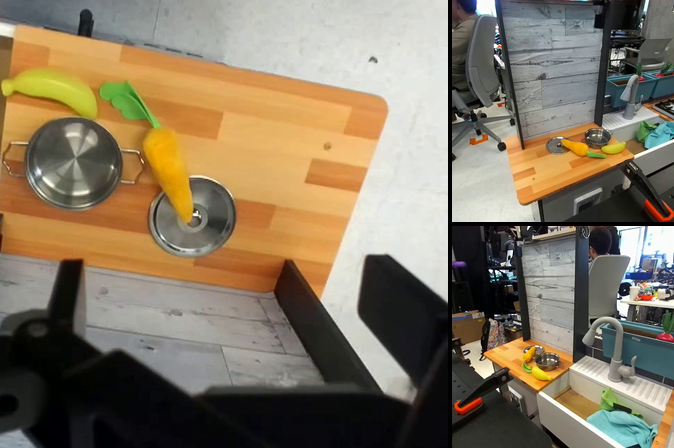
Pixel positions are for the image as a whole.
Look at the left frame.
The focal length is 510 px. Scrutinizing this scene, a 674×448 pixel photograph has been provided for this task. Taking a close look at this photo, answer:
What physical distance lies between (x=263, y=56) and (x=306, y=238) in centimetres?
63.4

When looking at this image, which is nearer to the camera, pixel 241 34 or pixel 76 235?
pixel 76 235

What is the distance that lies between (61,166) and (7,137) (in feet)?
0.211

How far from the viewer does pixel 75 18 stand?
3.366 feet

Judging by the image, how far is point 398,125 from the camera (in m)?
1.257

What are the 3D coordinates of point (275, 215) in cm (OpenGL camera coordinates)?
(5.9, 1.0, -61.1)

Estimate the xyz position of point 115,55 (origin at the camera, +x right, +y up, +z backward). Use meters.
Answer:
(-0.111, 0.173, -0.511)

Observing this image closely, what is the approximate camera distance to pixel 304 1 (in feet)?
3.645

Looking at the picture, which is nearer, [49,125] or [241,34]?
[49,125]

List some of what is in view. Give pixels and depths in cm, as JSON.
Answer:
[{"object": "yellow toy banana", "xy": [56, 89], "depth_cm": 48.7}, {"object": "round silver lid", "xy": [212, 213], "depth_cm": 59.1}, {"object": "pot", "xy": [74, 163], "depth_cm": 53.1}, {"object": "orange toy carrot", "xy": [169, 166], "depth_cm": 52.7}]

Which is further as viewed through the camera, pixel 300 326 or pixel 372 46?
pixel 372 46

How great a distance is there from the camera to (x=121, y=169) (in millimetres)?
534

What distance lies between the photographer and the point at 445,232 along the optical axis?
54.61 inches

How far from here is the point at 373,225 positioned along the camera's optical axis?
1.342 meters

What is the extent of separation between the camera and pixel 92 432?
94 millimetres

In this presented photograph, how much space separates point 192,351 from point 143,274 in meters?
0.142

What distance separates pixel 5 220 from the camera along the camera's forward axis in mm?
541

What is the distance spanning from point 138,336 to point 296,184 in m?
0.251
